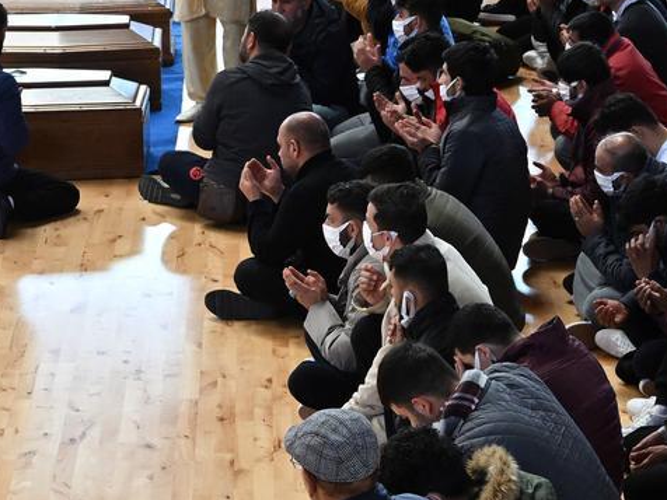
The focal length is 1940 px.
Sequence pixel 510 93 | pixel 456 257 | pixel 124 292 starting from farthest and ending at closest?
pixel 510 93
pixel 124 292
pixel 456 257

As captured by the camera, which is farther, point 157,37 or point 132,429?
point 157,37

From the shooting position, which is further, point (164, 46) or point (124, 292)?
point (164, 46)

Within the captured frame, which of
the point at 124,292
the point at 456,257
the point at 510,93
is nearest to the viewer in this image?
the point at 456,257

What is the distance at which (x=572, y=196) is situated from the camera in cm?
717

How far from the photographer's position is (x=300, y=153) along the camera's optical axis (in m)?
6.89

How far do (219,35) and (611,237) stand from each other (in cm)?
497

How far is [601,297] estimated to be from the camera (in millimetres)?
6752

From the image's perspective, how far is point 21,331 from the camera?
7249 millimetres

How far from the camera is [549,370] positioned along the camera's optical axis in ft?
16.8

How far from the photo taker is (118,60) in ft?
31.4

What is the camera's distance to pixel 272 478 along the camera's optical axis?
20.1 feet

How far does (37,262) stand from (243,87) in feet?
3.58

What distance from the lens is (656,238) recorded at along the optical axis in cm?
622

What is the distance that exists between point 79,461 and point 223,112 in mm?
2036

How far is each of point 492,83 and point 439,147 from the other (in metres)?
0.33

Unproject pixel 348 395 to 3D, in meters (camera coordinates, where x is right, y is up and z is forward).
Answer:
(0.05, -0.47, 6.30)

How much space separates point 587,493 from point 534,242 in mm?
3075

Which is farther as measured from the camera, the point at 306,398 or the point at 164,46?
the point at 164,46

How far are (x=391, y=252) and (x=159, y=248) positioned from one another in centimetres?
256

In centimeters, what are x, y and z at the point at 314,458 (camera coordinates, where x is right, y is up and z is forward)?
(-4, -40, 376)

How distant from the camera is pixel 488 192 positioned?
7.08m

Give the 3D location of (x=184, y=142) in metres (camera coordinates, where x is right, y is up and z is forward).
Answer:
(-0.71, 0.52, 9.36)
